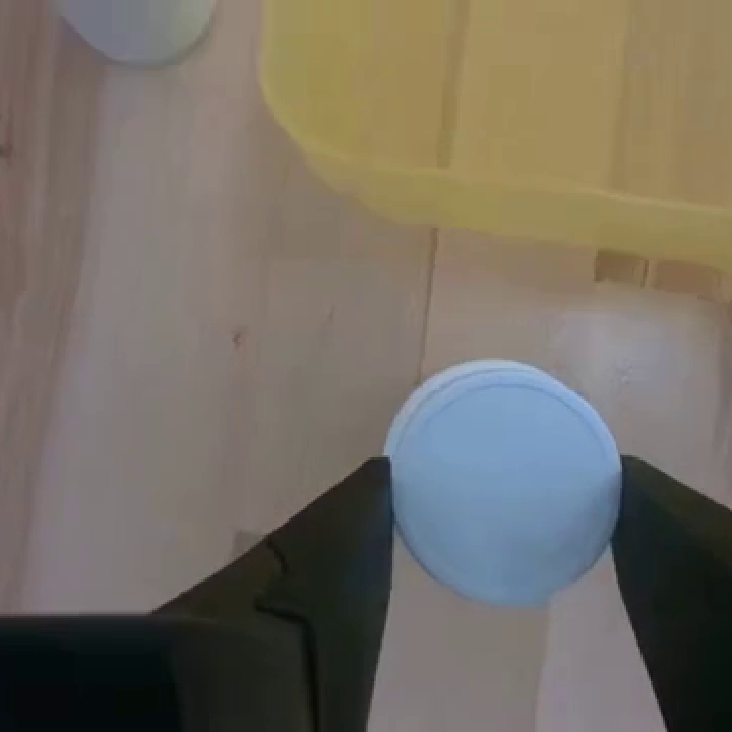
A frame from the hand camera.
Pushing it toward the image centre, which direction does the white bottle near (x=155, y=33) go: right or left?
Right.

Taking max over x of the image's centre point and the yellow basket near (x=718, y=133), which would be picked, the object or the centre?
The object.

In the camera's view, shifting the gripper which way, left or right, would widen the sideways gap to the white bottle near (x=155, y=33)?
Right.

